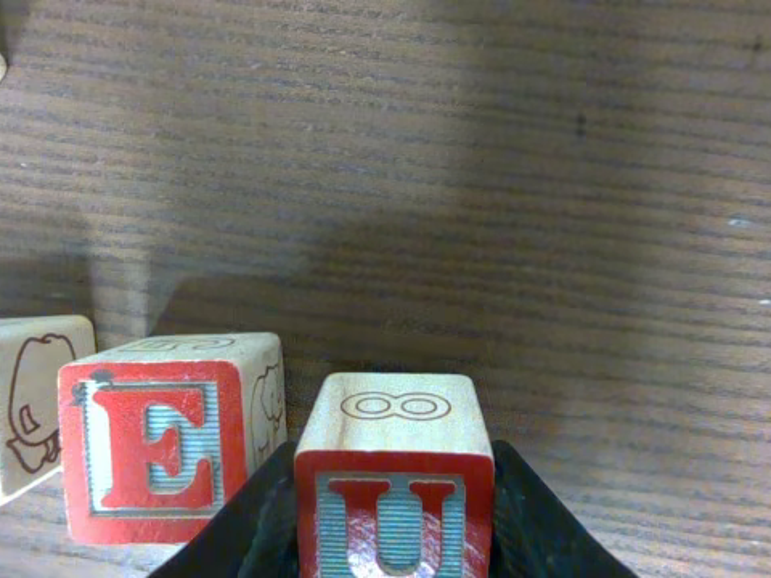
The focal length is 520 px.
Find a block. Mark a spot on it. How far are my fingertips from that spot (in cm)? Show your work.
Where the fingertips would meet: pixel (379, 473), depth: about 9.5 cm
Block: pixel (392, 455), depth: about 7.3 cm
Forward = object depth - fingertip depth = 7.3 - 9.5 = -2.2 cm
Right of the fingertips: about 0.2 cm
Down from the fingertips: about -1.0 cm
Total distance = sqrt(forward^2 + right^2 + down^2) = sqrt((-2.2)^2 + 0.2^2 + (-1.0)^2) = 2.4 cm
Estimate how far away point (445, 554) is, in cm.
7.4
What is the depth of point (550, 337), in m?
0.110
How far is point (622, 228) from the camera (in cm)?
10.8
